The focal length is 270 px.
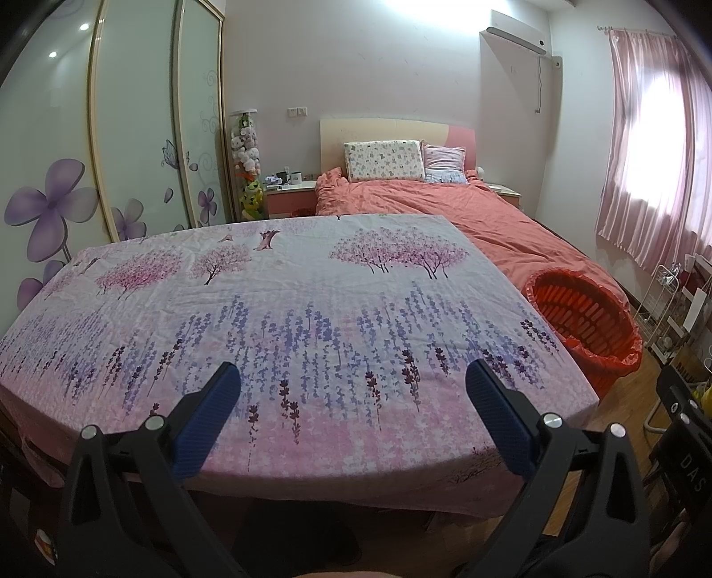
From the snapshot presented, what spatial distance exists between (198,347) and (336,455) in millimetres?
210

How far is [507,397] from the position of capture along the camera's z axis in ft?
0.263

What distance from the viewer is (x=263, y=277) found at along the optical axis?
16.68 inches

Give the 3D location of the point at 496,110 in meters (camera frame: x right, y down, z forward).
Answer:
(1.448, -1.837, 2.074)

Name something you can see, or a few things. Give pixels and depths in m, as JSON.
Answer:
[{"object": "desk", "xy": [311, 311], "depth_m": 0.359}]

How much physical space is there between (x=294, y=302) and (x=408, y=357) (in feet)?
0.573

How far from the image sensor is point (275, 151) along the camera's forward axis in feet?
7.087

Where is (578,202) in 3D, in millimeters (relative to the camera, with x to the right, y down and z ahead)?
(2360, -921, 2060)

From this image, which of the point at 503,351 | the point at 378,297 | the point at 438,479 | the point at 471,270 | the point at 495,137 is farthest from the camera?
the point at 495,137

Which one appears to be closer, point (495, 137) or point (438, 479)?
point (438, 479)

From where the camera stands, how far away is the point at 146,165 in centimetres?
100.8

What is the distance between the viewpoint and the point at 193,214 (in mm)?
1559

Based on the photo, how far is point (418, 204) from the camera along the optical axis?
1.609 metres

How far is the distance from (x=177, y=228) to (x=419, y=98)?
7.411ft

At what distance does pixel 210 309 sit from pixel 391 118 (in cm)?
242.0

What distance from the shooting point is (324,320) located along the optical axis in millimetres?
346

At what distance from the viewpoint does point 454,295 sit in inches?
15.30

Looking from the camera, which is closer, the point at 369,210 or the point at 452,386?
the point at 452,386
